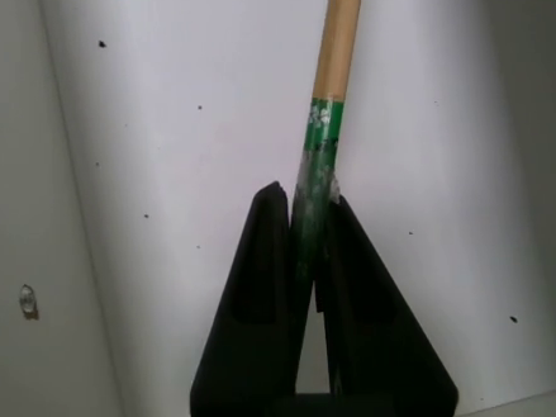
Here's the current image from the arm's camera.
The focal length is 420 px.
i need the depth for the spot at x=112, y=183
172 millimeters

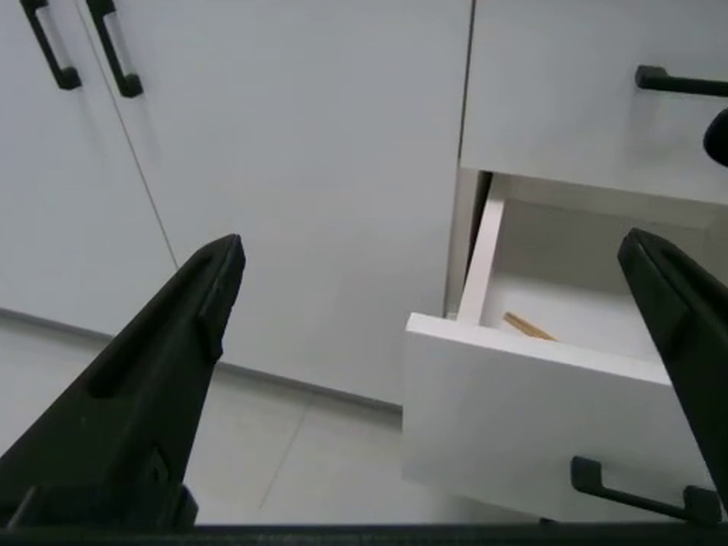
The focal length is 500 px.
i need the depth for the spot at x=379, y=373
697 millimeters

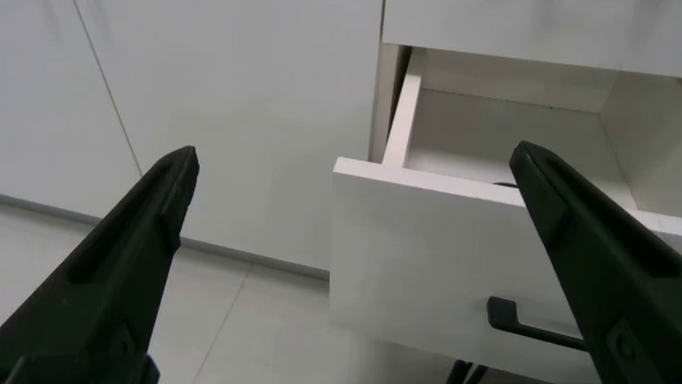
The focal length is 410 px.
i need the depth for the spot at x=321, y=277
769 millimeters

